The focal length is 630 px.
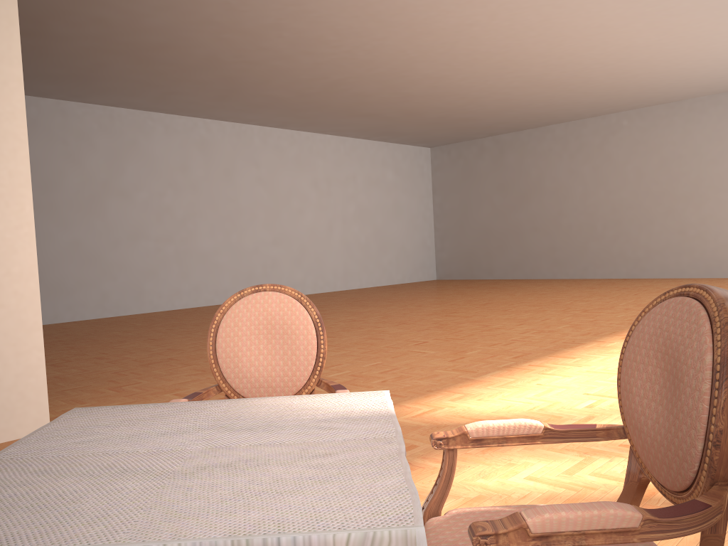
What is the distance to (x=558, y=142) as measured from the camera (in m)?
16.3

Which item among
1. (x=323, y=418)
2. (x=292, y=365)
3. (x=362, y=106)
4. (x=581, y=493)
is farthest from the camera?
(x=362, y=106)

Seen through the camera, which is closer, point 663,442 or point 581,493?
point 663,442

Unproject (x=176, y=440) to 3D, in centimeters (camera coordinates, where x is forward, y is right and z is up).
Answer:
(122, -36, -31)

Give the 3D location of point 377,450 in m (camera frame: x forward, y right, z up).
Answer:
(1.10, 0.02, -0.29)

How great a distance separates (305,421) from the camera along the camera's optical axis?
1.31 metres

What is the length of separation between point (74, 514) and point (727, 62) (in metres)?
13.1

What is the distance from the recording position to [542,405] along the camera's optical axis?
12.9 feet

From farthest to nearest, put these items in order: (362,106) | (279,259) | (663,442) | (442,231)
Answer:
(442,231), (279,259), (362,106), (663,442)

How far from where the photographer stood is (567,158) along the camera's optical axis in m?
16.1

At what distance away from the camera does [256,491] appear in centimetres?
93

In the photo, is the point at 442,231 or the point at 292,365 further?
the point at 442,231

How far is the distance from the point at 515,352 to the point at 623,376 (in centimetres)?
463

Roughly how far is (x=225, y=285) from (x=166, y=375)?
27.3 feet

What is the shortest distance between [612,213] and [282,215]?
26.3ft

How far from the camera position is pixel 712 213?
13.9 meters

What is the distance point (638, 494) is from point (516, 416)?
244 centimetres

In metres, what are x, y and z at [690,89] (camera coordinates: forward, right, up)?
(13.08, 6.78, 3.97)

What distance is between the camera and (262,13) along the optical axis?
777 centimetres

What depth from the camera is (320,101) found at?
12.5m

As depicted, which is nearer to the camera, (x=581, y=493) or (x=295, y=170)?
(x=581, y=493)

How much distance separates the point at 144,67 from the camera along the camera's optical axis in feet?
31.9

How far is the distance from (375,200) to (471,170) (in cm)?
304
